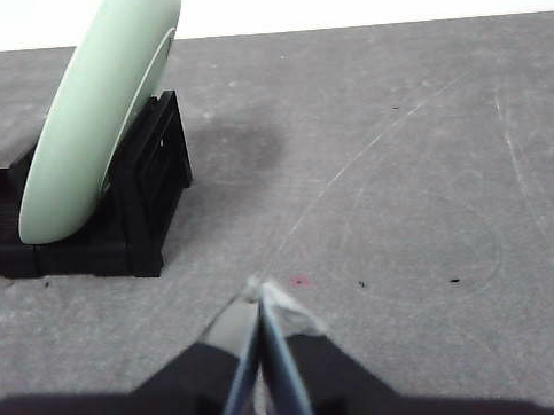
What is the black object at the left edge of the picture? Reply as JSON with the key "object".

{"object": "rack"}

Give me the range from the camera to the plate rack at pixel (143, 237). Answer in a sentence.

The distance from the camera to the plate rack at pixel (143, 237) is 31.3 cm.

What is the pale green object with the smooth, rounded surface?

It looks like a plate or shallow dish standing on its edge.

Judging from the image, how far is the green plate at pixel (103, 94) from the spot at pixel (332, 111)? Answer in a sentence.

The direct distance between the green plate at pixel (103, 94) and the spot at pixel (332, 111) works out to 30.4 cm.

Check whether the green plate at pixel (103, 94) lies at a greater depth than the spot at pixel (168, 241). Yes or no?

no

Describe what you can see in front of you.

A pale green dish stands tilted in a black rack on the left side of a grey surface. The rest of the surface is mostly empty, with some faint scratches, a few small dark specks and a small red mark. The tips of my gripper are visible at the bottom.

